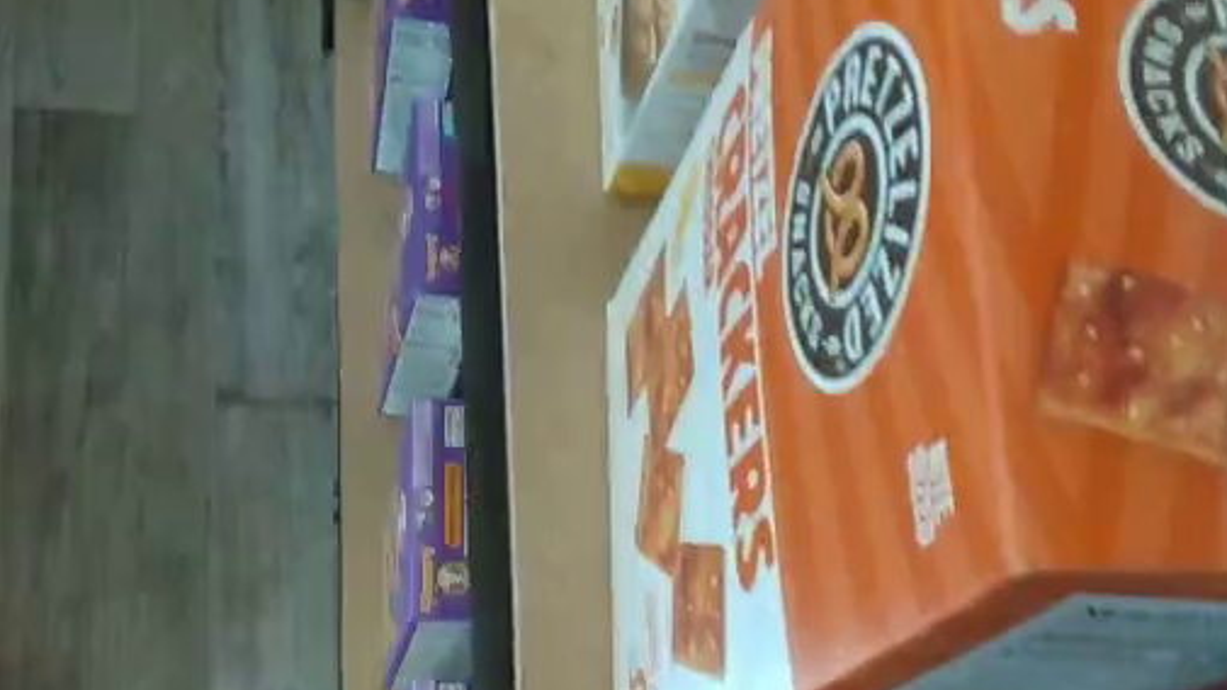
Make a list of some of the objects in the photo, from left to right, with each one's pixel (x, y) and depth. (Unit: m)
1. purple box: [423, 329]; 0.926 m
2. purple box: [428, 569]; 0.824 m

